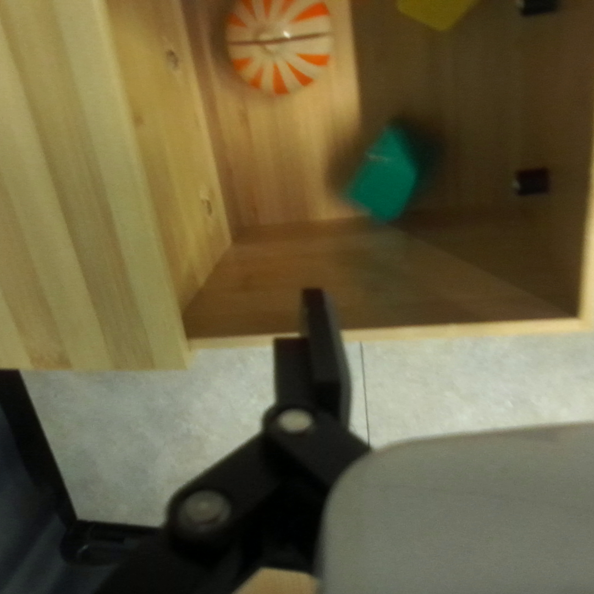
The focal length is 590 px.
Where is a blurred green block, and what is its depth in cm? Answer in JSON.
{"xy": [386, 176], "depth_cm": 32.0}
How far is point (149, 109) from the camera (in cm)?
25.3
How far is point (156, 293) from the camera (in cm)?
24.7
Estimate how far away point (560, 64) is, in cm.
23.7
